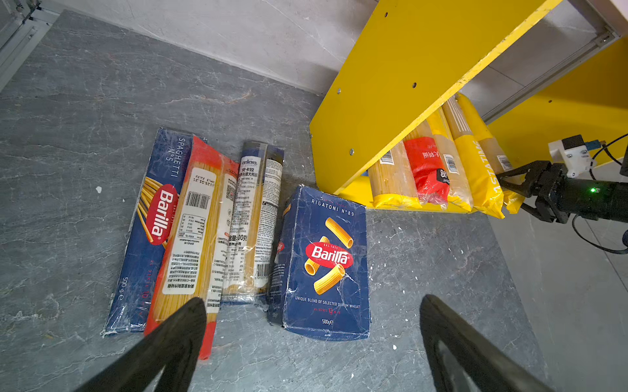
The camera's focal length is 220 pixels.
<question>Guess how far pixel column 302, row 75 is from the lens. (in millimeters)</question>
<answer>586 millimeters</answer>
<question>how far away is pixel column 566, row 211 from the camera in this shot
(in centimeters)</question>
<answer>38.7 centimeters</answer>
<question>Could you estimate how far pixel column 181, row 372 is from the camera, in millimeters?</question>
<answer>80 millimeters</answer>
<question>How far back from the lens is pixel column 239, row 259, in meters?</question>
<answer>0.323 meters</answer>
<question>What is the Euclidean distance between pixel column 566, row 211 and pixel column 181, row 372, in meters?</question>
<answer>0.581 meters</answer>
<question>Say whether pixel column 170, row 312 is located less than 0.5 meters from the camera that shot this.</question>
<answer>Yes</answer>
